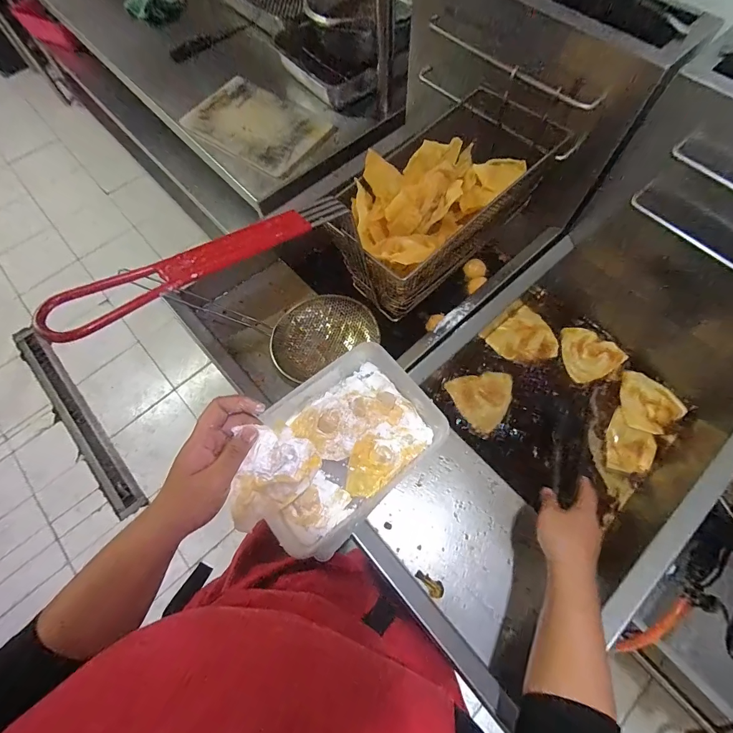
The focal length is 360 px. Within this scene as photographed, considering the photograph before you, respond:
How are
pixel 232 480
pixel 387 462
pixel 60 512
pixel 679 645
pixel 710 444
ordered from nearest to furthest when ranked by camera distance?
pixel 232 480
pixel 387 462
pixel 710 444
pixel 679 645
pixel 60 512

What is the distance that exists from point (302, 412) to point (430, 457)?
8.73 inches

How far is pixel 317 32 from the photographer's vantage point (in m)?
0.758

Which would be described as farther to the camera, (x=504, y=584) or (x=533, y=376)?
(x=533, y=376)

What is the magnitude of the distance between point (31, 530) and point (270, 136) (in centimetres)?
152.6

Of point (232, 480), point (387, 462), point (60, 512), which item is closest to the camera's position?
point (232, 480)

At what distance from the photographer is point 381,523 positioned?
533 millimetres

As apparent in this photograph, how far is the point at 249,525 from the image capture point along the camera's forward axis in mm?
347

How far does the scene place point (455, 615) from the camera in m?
0.485

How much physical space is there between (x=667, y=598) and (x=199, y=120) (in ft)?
4.277

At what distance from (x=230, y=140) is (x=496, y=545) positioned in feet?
3.028

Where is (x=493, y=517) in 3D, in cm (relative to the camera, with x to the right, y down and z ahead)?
(19.2, 22.6, 54.0)

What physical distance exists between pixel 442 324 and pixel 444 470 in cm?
23.3

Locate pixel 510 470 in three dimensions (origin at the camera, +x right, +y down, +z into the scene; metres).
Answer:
(0.248, 0.179, 0.618)

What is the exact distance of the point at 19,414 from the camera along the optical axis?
1519mm

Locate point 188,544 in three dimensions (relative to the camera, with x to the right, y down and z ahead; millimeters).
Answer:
(-535, 535, 1080)

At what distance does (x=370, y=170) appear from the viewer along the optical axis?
1.552 ft

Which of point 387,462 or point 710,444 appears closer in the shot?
point 387,462

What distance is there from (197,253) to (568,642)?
0.507 meters

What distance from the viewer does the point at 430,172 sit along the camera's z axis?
1.762 feet

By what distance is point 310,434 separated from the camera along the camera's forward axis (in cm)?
49.3

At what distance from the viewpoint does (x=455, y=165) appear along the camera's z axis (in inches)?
22.39

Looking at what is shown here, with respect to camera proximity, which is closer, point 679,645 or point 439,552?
point 439,552
